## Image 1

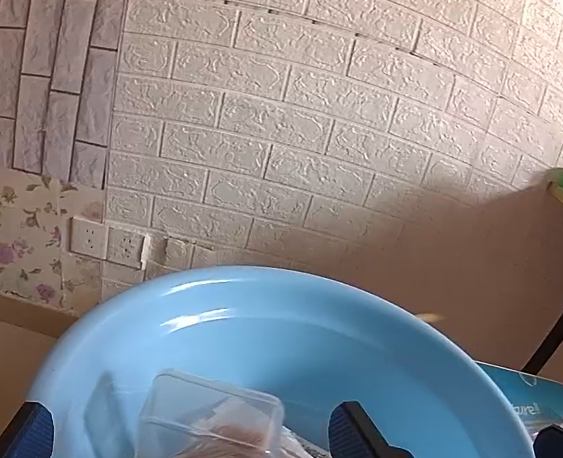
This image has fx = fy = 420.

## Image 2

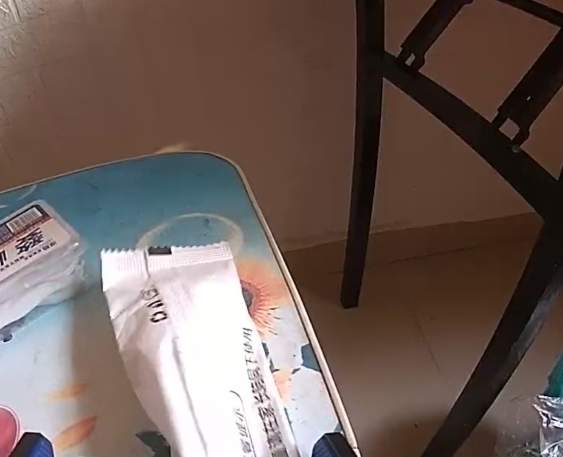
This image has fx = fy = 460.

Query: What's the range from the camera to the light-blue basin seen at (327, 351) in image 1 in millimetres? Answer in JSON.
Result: {"answer_mm": 267}
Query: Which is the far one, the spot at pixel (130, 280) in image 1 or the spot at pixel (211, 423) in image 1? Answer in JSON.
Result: {"answer": "spot at pixel (130, 280) in image 1"}
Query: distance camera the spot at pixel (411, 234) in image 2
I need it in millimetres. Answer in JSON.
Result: {"answer_mm": 974}
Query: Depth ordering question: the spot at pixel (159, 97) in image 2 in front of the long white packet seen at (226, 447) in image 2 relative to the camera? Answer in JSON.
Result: {"answer": false}
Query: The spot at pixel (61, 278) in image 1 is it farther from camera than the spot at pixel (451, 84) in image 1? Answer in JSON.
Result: {"answer": true}
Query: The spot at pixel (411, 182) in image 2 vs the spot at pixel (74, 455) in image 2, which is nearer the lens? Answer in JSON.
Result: {"answer": "spot at pixel (74, 455) in image 2"}
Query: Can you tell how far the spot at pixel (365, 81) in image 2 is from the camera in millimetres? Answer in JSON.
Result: {"answer_mm": 616}
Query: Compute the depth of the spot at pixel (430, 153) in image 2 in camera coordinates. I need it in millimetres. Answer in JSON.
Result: {"answer_mm": 866}
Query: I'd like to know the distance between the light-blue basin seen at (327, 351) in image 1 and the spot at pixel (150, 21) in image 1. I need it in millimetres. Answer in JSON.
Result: {"answer_mm": 640}
